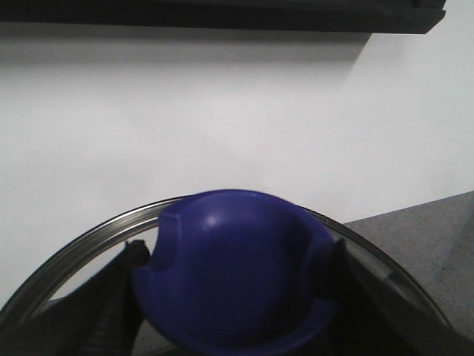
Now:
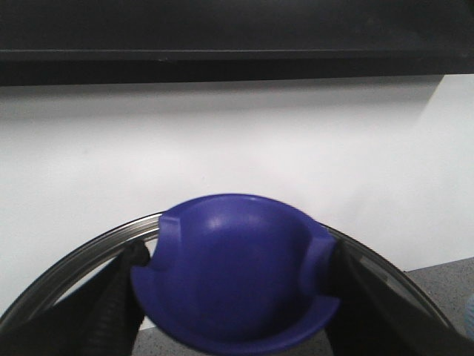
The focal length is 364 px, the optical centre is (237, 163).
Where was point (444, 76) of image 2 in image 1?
[371, 34]
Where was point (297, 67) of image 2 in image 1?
[223, 14]
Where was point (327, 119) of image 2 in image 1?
[258, 76]
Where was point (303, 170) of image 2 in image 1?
[234, 128]
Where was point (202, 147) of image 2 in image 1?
[124, 102]
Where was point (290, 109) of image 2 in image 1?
[220, 63]
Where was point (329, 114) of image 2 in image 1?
[260, 70]
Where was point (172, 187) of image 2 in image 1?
[91, 145]
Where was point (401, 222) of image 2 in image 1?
[327, 180]
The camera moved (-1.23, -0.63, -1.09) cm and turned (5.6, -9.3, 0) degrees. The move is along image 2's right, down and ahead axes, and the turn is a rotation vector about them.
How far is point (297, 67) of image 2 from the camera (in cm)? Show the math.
Same point in image 1: (223, 14)
Lens distortion: small
With the camera's turn undone = (223, 14) rotated by (-5.6, 9.3, 0) degrees = (282, 53)
Disparity in x = 282 − 297 = -15 px
Pixels from centre = 282 − 237 = 45 px
Depth = (focal length × move right − pixels from centre × move ahead) ÷ disparity = (364 × (-1.23) − 45 × (-1.09)) ÷ (-15) = (-447.72 − (-49.05)) ÷ (-15) = -398.67 ÷ (-15) = 26.6 cm
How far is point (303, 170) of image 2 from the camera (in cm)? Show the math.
Same point in image 1: (234, 128)
Lens distortion: small
With the camera's turn undone = (234, 128) rotated by (-5.6, 9.3, 0) degrees = (293, 164)
Disparity in x = 293 − 303 = -10 px
Pixels from centre = 293 − 237 = 56 px
Depth = (focal length × move right − pixels from centre × move ahead) ÷ disparity = (364 × (-1.23) − 56 × (-1.09)) ÷ (-10) = (-447.72 − (-61.04)) ÷ (-10) = -386.68 ÷ (-10) = 38.7 cm
